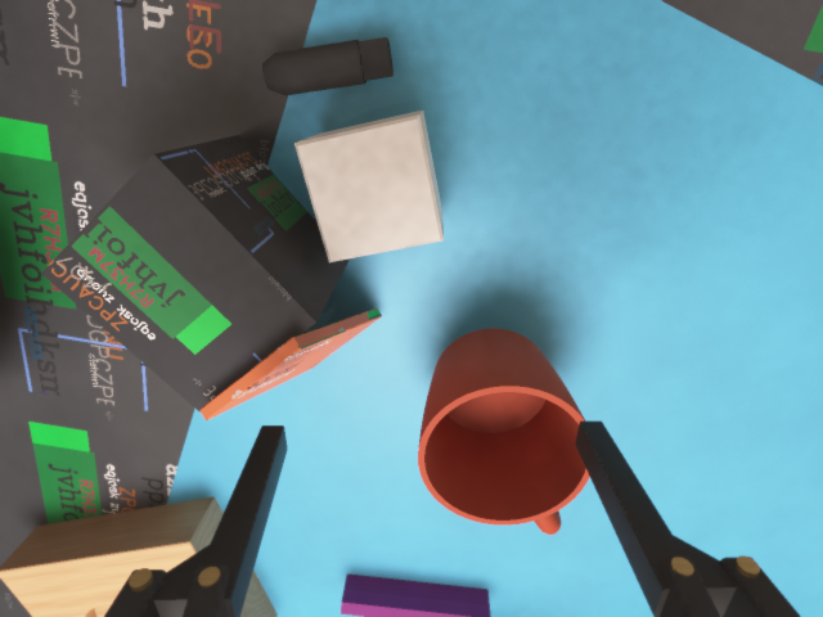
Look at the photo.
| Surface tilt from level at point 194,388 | 0 deg |
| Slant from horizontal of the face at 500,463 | 84 deg |
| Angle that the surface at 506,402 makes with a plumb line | 90 deg |
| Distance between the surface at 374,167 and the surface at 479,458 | 15.2 centimeters |
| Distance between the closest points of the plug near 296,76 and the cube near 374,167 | 1.4 centimeters |
